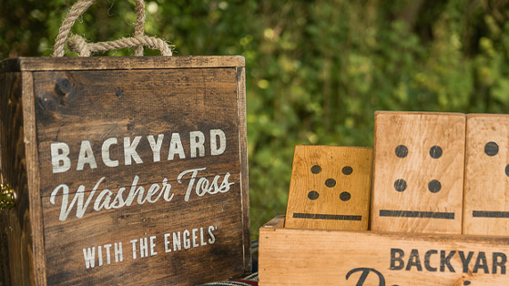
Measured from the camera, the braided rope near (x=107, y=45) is 1.210 metres away.
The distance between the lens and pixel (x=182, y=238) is 1.222 metres.
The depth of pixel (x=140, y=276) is 1.186 metres.
